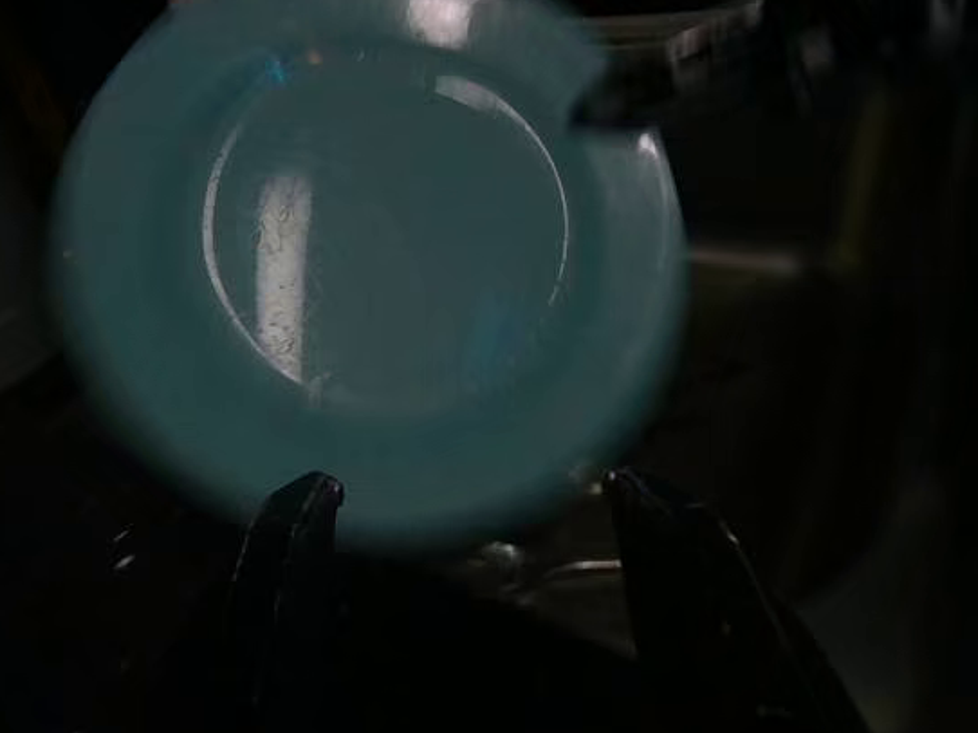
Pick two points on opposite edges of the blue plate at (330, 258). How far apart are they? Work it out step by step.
Real span ≈ 19.0 cm
Endpoints: (59, 275), (680, 238)
Span in the image = √((680 - 59)² + (275 - 238)²) = 622 px
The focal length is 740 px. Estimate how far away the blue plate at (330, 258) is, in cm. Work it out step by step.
Distance from the camera = focal length × real span / span in the image = 740 × 19.0 / 622 = 22.6 cm
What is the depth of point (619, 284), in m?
0.225
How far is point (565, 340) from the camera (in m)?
0.224
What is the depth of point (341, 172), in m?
0.233
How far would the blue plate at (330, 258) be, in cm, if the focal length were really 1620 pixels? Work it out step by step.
Distance from the camera = focal length × real span / span in the image = 1620 × 19.0 / 622 = 49.5 cm
